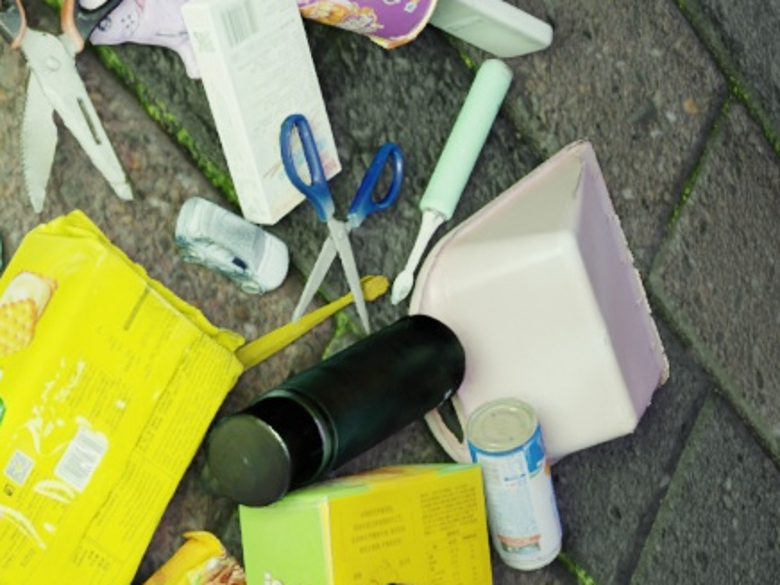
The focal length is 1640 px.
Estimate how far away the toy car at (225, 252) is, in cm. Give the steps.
Edge pixels: (176, 217), (286, 276)
Real size parallel to the image plane ≈ 8.3 cm
Size in pixels = √((286 - 176)² + (276 - 217)²) = 125 px
Distance from the camera = focal length · real size / size in pixels = 1640 · 8.3 / 125 = 108.9 cm
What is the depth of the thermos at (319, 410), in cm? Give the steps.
Edge pixels: (210, 486), (457, 338)
Real size parallel to the image plane ≈ 18.9 cm
Size in pixels = √((457 - 210)² + (486 - 338)²) = 288 px
Distance from the camera = focal length · real size / size in pixels = 1640 · 18.9 / 288 = 107.6 cm
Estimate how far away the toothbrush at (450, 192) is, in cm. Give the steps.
Edge pixels: (501, 60), (394, 303)
Real size parallel to the image plane ≈ 20.0 cm
Size in pixels = √((501 - 394)² + (303 - 60)²) = 266 px
Distance from the camera = focal length · real size / size in pixels = 1640 · 20.0 / 266 = 123.3 cm
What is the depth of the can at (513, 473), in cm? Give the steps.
Edge pixels: (494, 400), (537, 569)
Real size parallel to the image plane ≈ 12.8 cm
Size in pixels = √((537 - 494)² + (569 - 400)²) = 174 px
Distance from the camera = focal length · real size / size in pixels = 1640 · 12.8 / 174 = 120.6 cm
